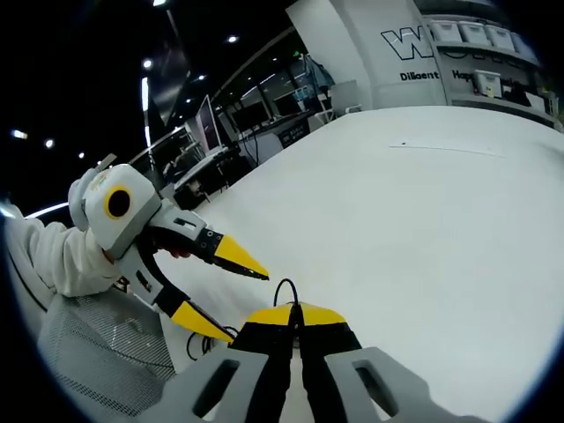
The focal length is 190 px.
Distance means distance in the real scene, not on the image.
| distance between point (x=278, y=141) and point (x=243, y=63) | 2.75 m |
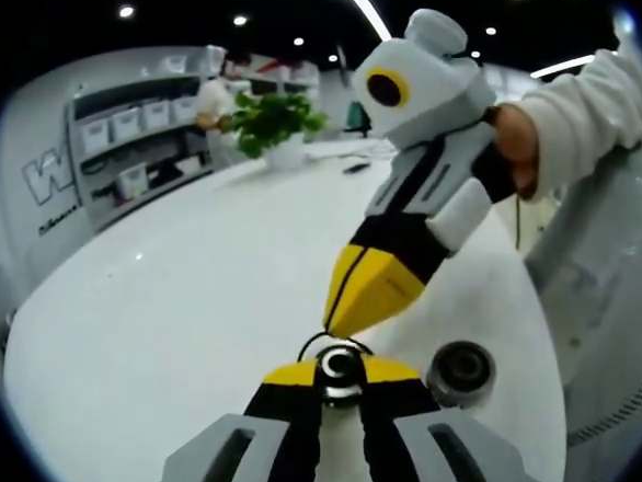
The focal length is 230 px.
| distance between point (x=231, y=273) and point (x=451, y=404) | 0.25 m |
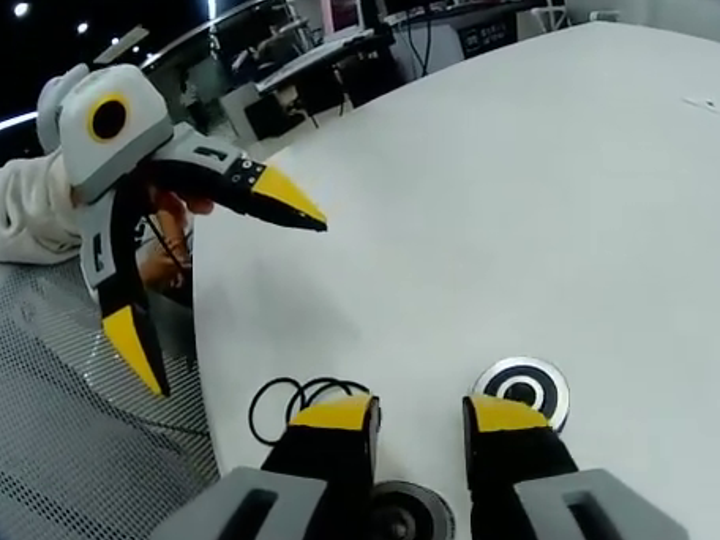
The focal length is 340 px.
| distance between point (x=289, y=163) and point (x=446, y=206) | 0.29 m |
